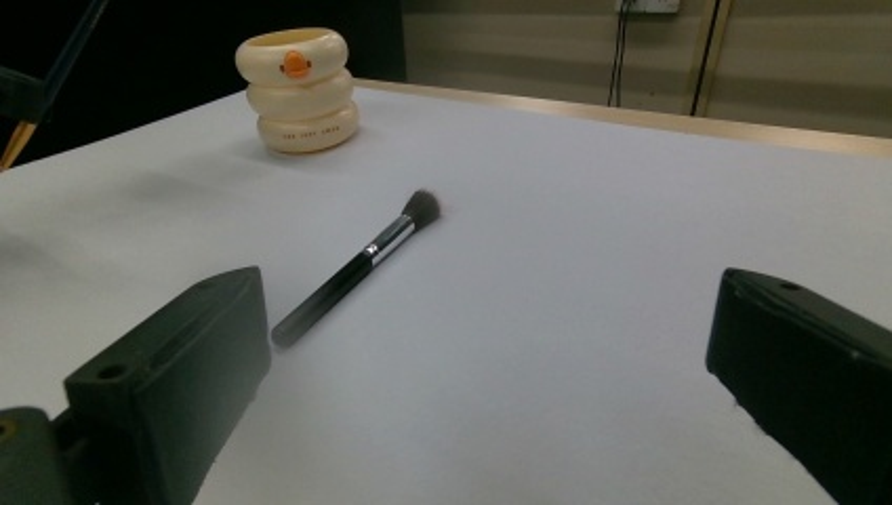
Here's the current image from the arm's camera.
Determine the physical width of the cup. Give it in cm. A rough figure will do. 10
What distance separates the brush seen at (362,264) from the cup seen at (297,89), in cm? A rough figure will do. 22
Of the brush and the cup, which lies nearer to the camera? brush
